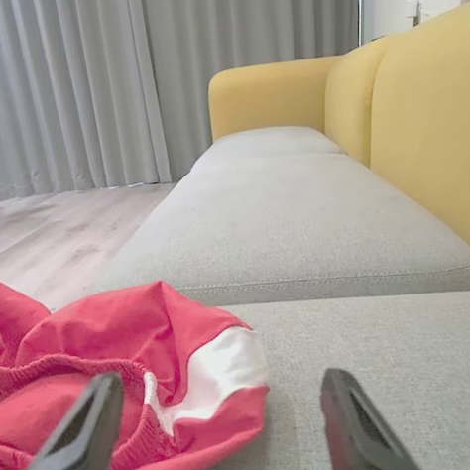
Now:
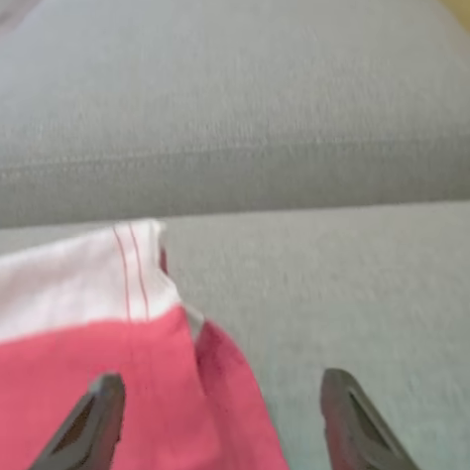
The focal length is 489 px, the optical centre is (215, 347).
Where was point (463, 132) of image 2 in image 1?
[444, 269]
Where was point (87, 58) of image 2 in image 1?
[210, 236]
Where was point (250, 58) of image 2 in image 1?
[311, 234]
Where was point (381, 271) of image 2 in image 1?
[407, 305]
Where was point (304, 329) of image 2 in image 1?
[376, 320]
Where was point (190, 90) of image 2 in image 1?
[279, 250]
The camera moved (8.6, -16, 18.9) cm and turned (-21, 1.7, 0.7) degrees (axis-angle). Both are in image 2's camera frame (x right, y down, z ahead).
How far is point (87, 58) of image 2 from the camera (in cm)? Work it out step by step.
Match in image 1: (210, 236)
Lens distortion: small
With the camera's turn undone = (210, 236) rotated by (21, -1.7, -0.7) degrees = (190, 20)
Shift in x = 190 − 87 = 103 px
Pixels from centre = 190 − 215 = -25 px
Depth = (focal length × move right − pixels from centre × move ahead) ÷ shift = (489 × 8.6 − (-25) × 18.9) ÷ 103 = (4205.4 − (-472.5)) ÷ 103 = 4677.9 ÷ 103 = 45.4 cm
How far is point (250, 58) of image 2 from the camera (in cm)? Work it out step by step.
Match in image 1: (311, 234)
Lens distortion: small
With the camera's turn undone = (311, 234) rotated by (21, -1.7, -0.7) degrees = (308, 17)
Shift in x = 308 − 250 = 58 px
Pixels from centre = 308 − 215 = 93 px
Depth = (focal length × move right − pixels from centre × move ahead) ÷ shift = (489 × 8.6 − 93 × 18.9) ÷ 58 = (4205.4 − 1757.7) ÷ 58 = 2447.7 ÷ 58 = 42.2 cm
